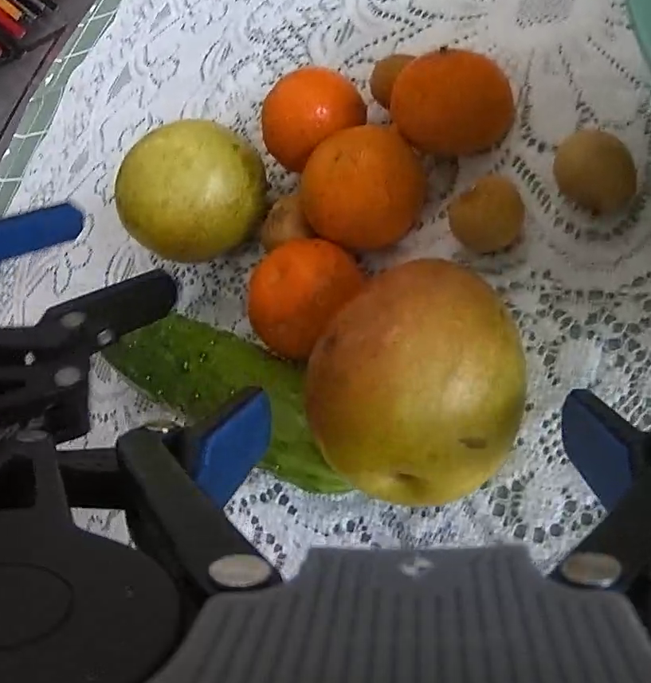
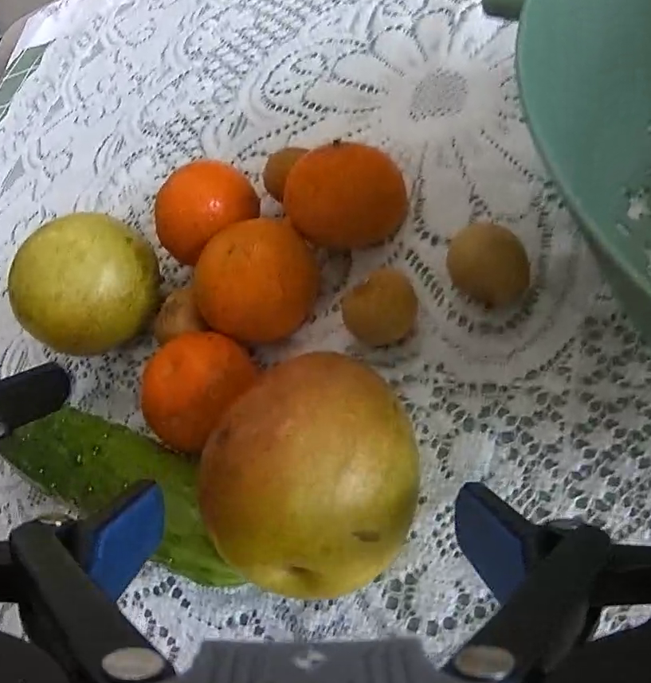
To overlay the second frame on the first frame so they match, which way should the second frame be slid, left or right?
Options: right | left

right

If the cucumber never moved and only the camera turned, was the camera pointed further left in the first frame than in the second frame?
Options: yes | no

yes

